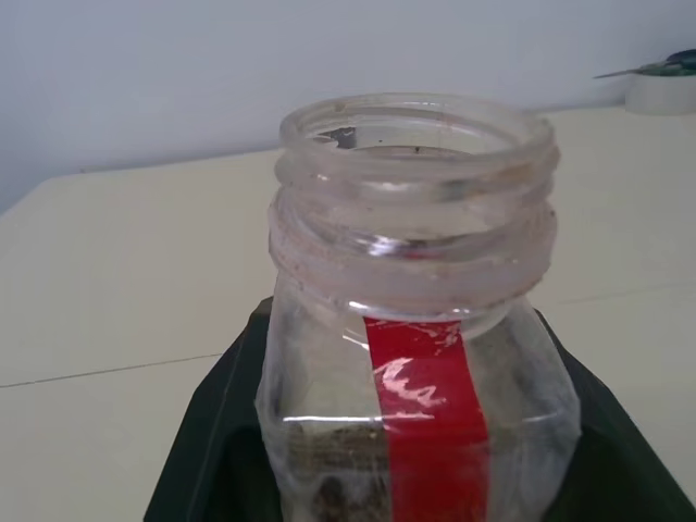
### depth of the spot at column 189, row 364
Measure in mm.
257 mm

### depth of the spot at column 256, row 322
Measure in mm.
75 mm

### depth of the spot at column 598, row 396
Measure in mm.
68 mm

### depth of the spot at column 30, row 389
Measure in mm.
254 mm

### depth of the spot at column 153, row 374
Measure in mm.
254 mm

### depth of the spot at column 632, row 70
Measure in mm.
566 mm

